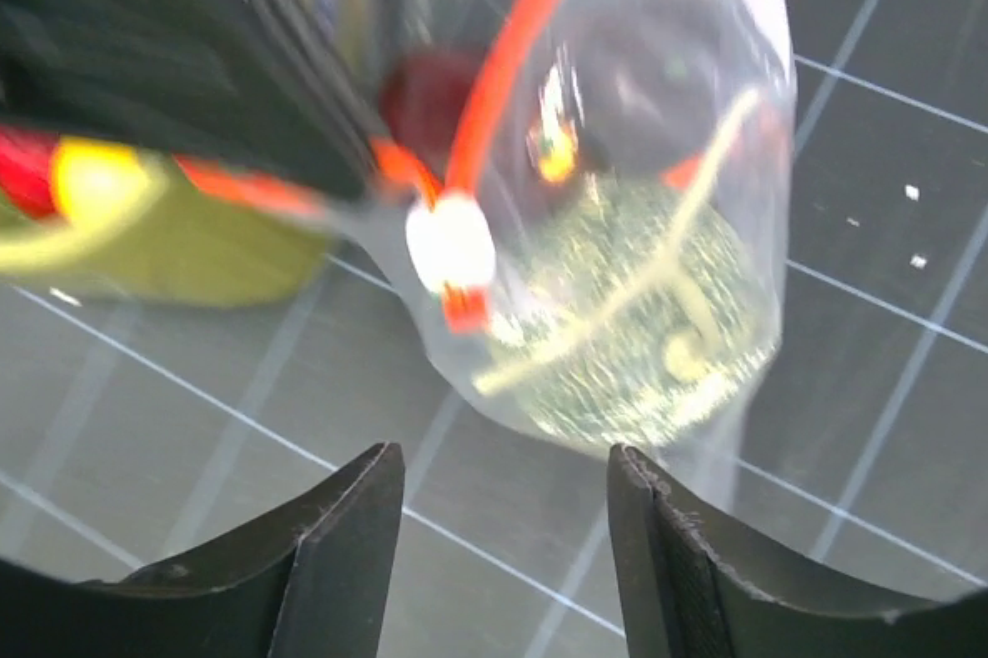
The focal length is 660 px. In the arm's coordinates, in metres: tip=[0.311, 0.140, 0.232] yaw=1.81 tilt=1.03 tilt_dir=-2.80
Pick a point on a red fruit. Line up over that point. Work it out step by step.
Red fruit: at (14, 157)
Where the gripper would land: (571, 477)
Error right in the picture ≈ -0.275 m
Error up in the picture ≈ 0.158 m
Picture right, in the arm's axes = (cos(yaw), sin(yaw)) = (cos(1.81), sin(1.81)) = (-0.237, 0.972)
Picture up, in the arm's axes = (-sin(yaw), cos(yaw)) = (-0.972, -0.237)
Move = error right × picture right + error up × picture up = -0.275 × (-0.237, 0.972) + 0.158 × (-0.972, -0.237) = (-0.088, -0.305) m
Target = tip + move = (0.311, 0.140) + (-0.088, -0.305) = (0.223, -0.165) m
Distance to move = √((-0.088)² + (-0.305)²) = 0.317 m
Already lined up (within 0.02 m)? 0.317 ≥ 0.02, so no
